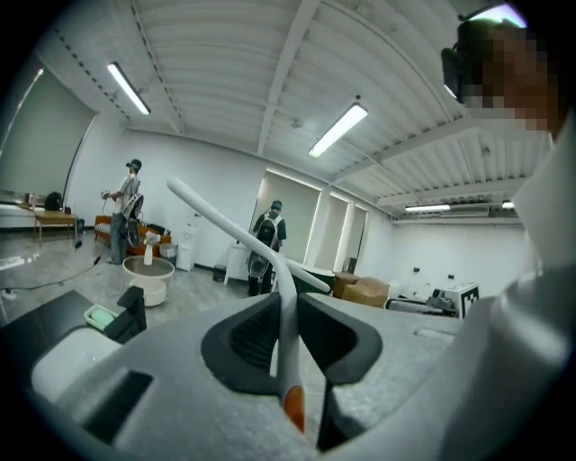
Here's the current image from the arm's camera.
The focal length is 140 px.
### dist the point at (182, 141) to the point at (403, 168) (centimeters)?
About 494.6 centimeters, straight-line.

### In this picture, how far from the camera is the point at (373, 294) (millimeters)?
Maybe 2246 millimeters.

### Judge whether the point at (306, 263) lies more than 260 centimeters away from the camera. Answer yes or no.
yes

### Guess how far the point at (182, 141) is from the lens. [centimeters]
The point at (182, 141) sits about 242.0 centimeters away.

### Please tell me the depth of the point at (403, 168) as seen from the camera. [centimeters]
About 212.8 centimeters.

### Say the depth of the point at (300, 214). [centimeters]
About 356.4 centimeters from the camera.

